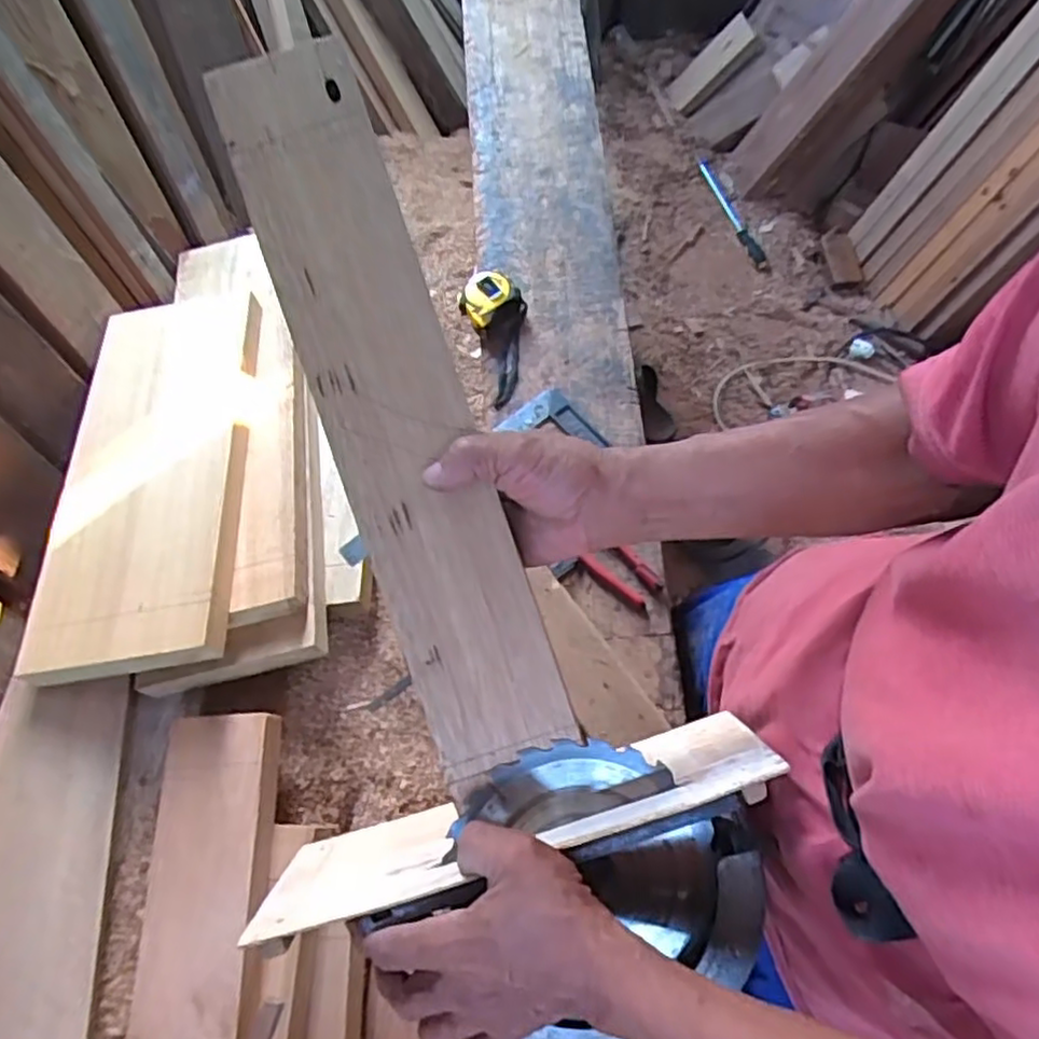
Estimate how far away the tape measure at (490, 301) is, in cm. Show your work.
Edge pixels: (461, 313), (518, 287)
Physical size: about 7.7 cm
Apparent size = sqrt((518 - 461)^2 + (313 - 287)^2) = 63 px
Focal length: about 720 px
Depth = focal length * physical size / apparent size = 720 * 7.7 / 63 = 88.0 cm
